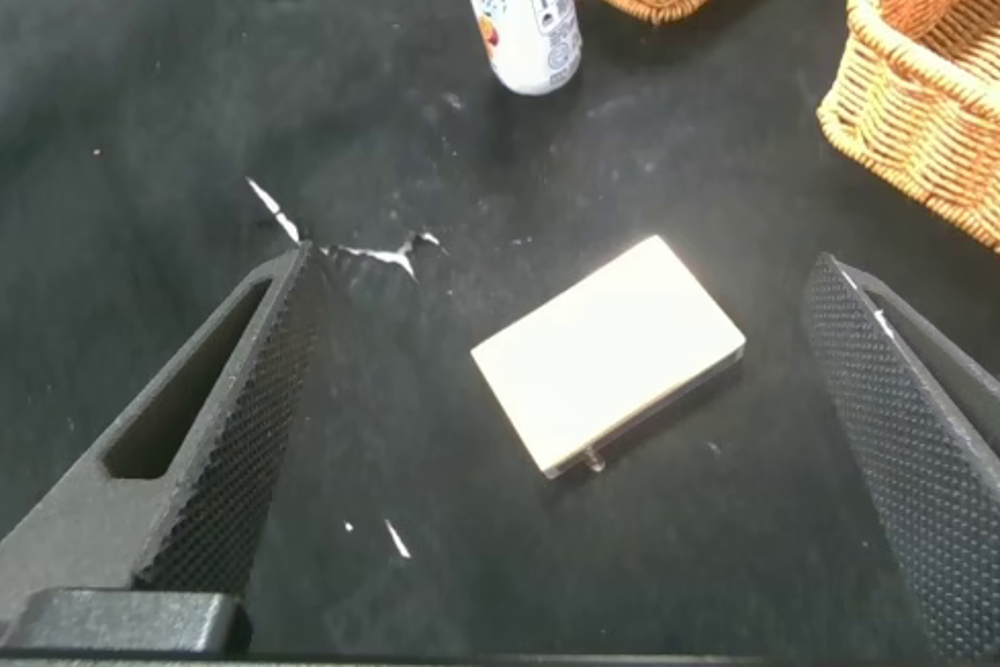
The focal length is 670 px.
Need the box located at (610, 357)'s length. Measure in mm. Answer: about 97 mm
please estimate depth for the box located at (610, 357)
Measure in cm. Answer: about 27.3 cm
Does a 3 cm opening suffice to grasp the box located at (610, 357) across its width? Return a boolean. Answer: false
